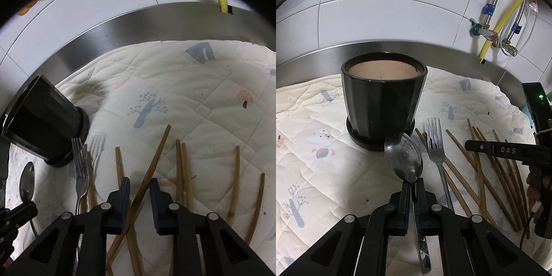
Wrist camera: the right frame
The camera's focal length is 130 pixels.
Quick sanity check: the black pot seen at 382,106 more than 6.6 centimeters out from the camera? yes
Along the viewing direction, how far away is the surface at 339,99? Use a full sentence. The surface at 339,99 appears at a camera distance of 23.6 centimeters.
For this image, determine the depth of the spoon seen at 403,157. Use a full sentence. In camera coordinates, the spoon seen at 403,157 has a depth of 13.9 centimeters.
I'd like the distance from the camera to the surface at 389,242. Use a full sentence. The z-distance from the camera to the surface at 389,242 is 11.5 centimeters.
The surface at 371,112 or the surface at 322,121: which one is farther away from the camera? Use a full sentence. Of the pair the surface at 371,112 and the surface at 322,121, the one farther out is the surface at 322,121.
Which of the surface at 306,163 and the surface at 329,97 is at the front, depth-wise? Use a full sentence. The surface at 306,163 and the surface at 329,97 differ in depth, and the closer of them is the surface at 306,163.
